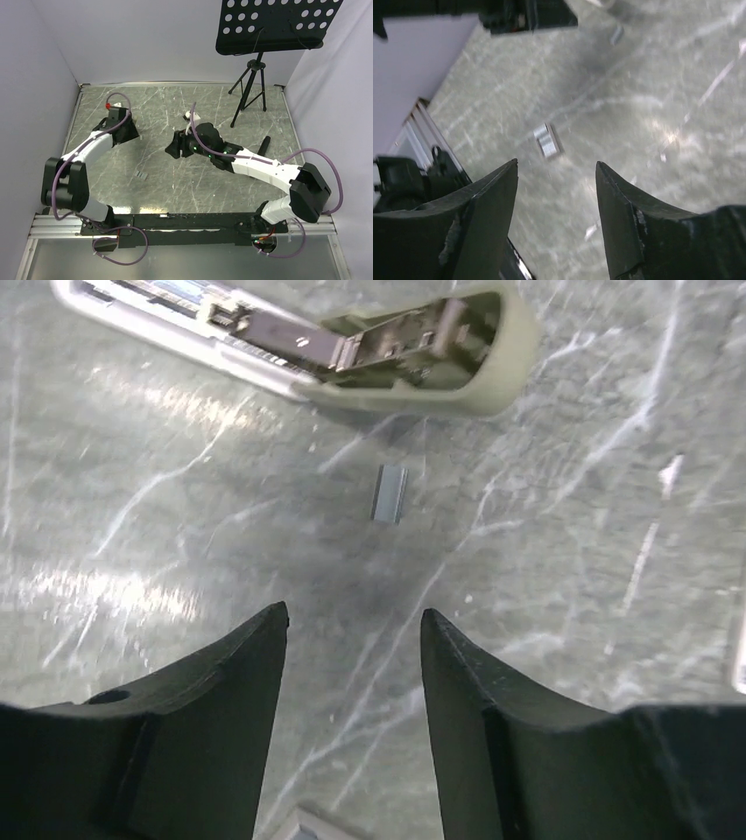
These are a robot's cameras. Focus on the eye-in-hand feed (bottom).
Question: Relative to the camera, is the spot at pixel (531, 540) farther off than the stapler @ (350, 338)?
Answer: yes

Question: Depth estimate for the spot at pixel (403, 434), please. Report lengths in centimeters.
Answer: Roughly 21.5 cm from the viewpoint.

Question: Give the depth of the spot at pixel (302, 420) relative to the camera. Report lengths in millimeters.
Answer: It's 203 mm away.

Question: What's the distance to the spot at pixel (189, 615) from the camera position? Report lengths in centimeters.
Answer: The spot at pixel (189, 615) sits about 21.0 cm away.

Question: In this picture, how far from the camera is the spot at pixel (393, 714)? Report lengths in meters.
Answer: Somewhere near 0.247 m.

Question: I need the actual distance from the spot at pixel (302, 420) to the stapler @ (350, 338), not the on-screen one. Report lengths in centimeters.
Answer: approx 5.5 cm

